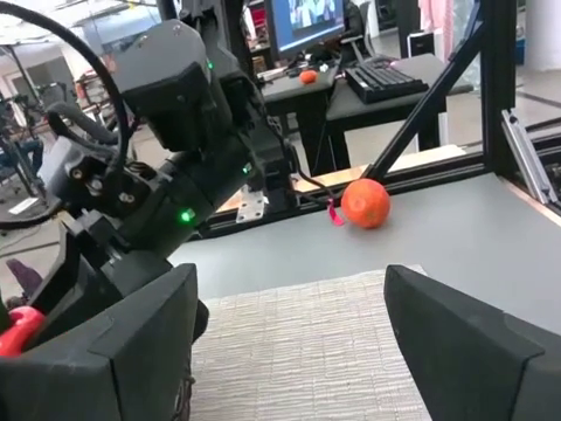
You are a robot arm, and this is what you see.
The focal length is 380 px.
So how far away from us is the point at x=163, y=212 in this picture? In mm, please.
254 mm
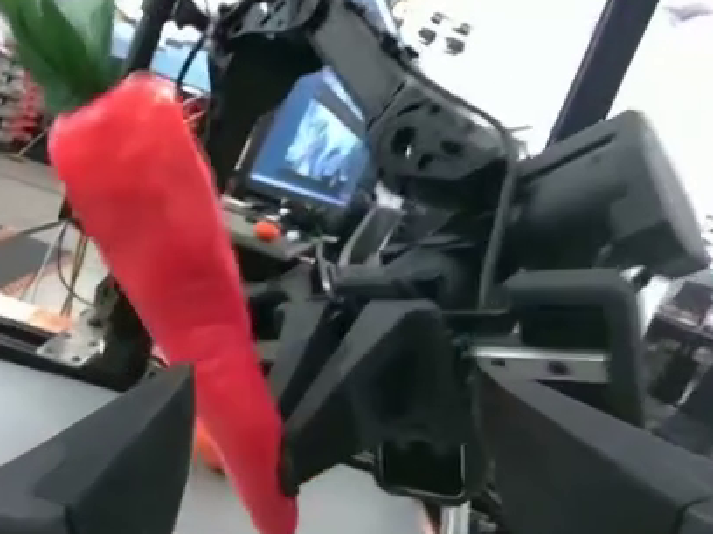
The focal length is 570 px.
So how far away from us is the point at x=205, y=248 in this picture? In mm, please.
137 mm
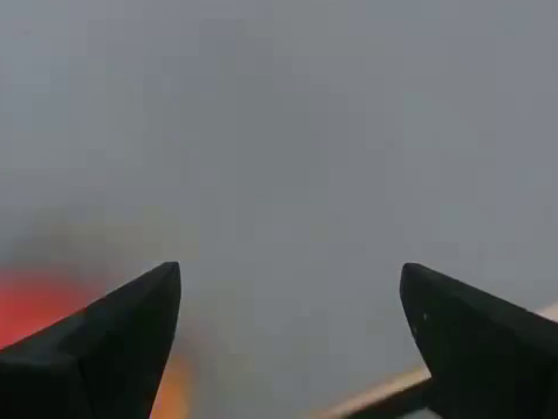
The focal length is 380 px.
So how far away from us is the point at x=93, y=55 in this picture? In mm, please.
127 mm
